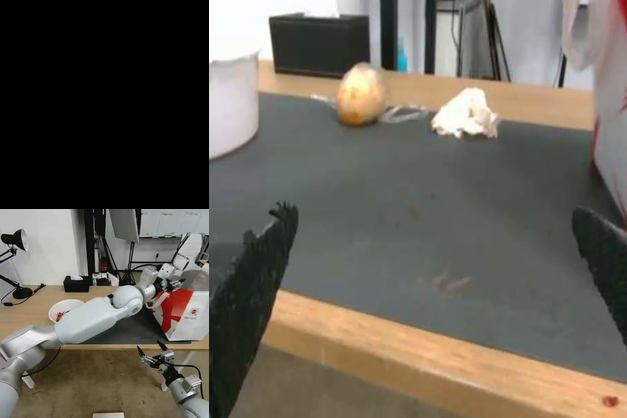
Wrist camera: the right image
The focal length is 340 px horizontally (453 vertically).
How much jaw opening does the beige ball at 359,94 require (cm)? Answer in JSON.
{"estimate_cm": 7.8}
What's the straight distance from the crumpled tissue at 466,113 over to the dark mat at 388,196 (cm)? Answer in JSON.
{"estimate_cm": 21.8}
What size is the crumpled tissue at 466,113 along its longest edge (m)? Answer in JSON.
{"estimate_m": 0.087}
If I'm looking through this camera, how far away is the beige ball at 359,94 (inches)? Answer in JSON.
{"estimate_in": 20.0}
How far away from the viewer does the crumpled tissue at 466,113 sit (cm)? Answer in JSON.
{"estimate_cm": 52.1}
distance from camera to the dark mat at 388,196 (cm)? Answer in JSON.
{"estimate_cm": 36.4}
